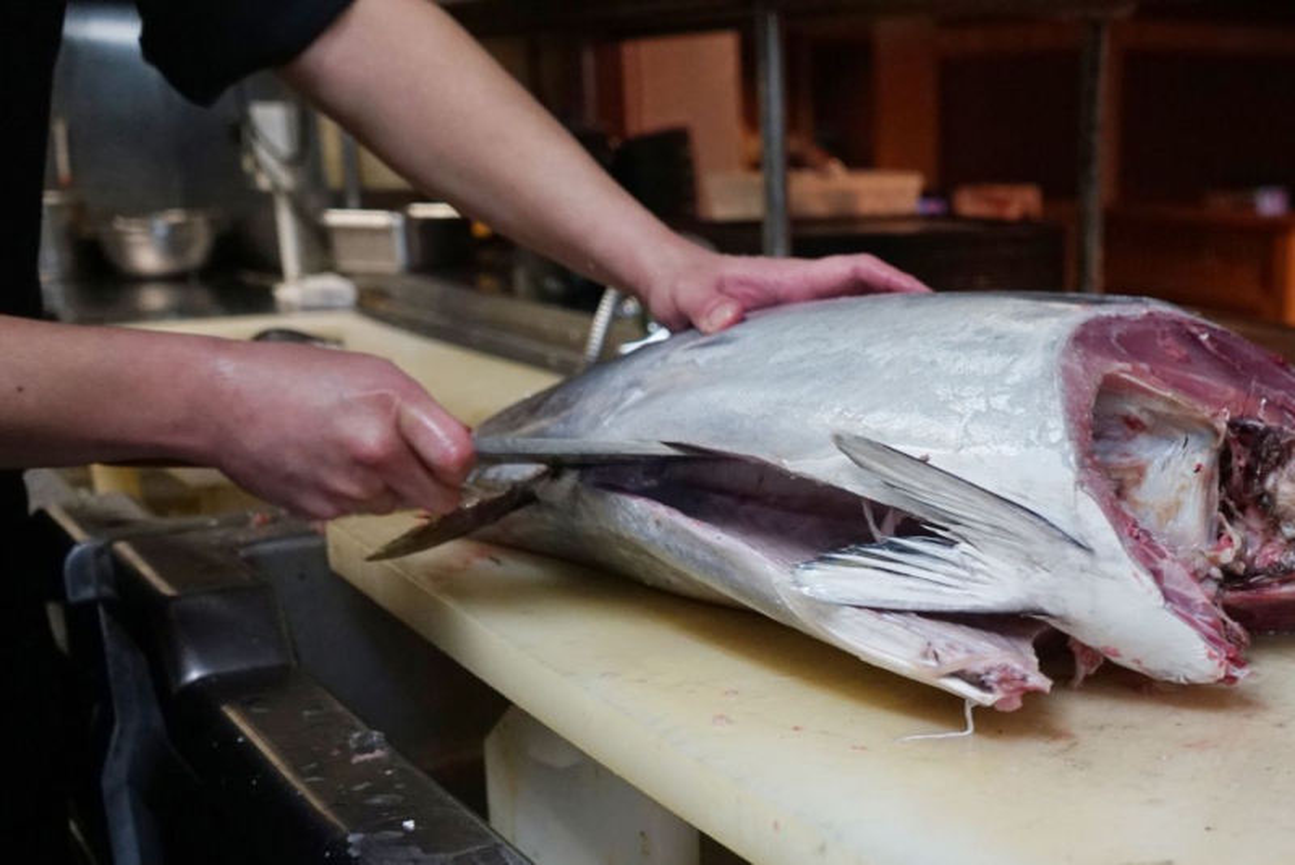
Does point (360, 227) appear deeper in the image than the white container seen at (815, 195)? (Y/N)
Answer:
Y.
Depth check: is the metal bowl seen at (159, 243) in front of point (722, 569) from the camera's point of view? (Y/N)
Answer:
N.
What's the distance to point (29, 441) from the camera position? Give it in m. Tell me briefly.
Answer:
Measured from the camera, point (29, 441) is 1.636 m away.
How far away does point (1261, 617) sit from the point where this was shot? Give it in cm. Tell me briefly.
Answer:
Point (1261, 617) has a depth from the camera of 165.4 cm.
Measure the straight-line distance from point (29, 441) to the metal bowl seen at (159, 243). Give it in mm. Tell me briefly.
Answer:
Point (29, 441) and the metal bowl seen at (159, 243) sit about 2713 mm from each other.
